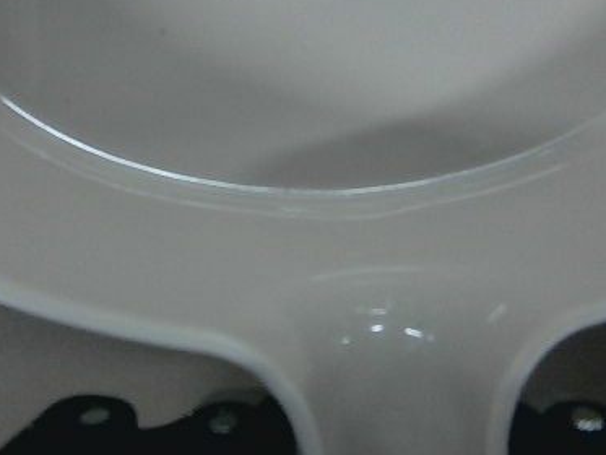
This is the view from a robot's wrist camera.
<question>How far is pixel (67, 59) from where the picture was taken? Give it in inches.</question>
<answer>6.6 in</answer>
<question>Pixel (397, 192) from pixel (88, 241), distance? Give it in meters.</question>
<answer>0.068 m</answer>
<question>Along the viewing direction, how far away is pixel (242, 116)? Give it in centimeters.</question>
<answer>17.0 cm</answer>
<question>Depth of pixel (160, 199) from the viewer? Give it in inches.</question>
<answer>6.6 in</answer>
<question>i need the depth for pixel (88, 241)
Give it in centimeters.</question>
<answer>15.2 cm</answer>
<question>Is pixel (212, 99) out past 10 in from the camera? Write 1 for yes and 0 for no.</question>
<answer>0</answer>
